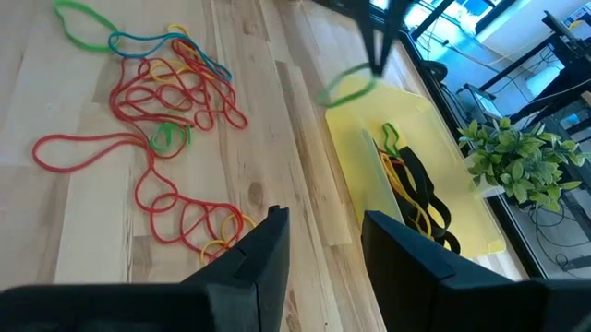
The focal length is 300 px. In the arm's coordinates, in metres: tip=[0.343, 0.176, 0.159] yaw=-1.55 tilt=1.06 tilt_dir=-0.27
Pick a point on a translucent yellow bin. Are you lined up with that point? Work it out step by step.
Translucent yellow bin: pixel (391, 105)
Going straight down, the gripper lands at: (213, 303)
Gap right in the image ≈ 0.220 m
Gap up in the image ≈ 0.308 m
Image right, in the arm's axes = (cos(yaw), sin(yaw)) = (cos(-1.55), sin(-1.55)) = (0.021, -1.000)
Image up, in the arm's axes = (-sin(yaw), cos(yaw)) = (1.000, 0.021)
Move = gap right × image right + gap up × image up = 0.220 × (0.021, -1.000) + 0.308 × (1.000, 0.021) = (0.313, -0.214) m
Target = tip + move = (0.343, 0.176) + (0.313, -0.214) = (0.656, -0.038) m
Distance to move = √(0.313² + (-0.214)²) = 0.379 m
Lined up (within 0.02 m)? 0.379 ≥ 0.02, so no
